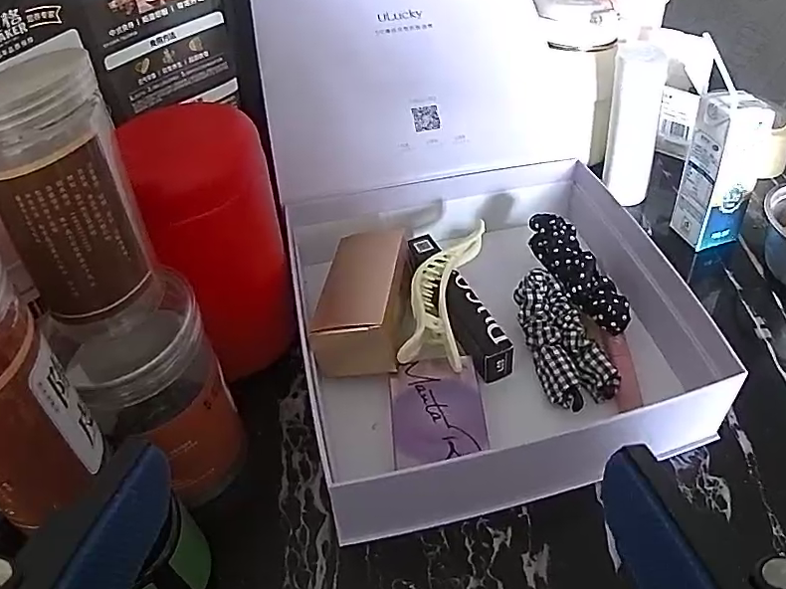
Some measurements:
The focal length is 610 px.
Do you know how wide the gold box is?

0.053 m

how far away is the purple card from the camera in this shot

0.322 m

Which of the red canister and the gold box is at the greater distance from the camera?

the gold box

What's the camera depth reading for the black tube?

0.358 m

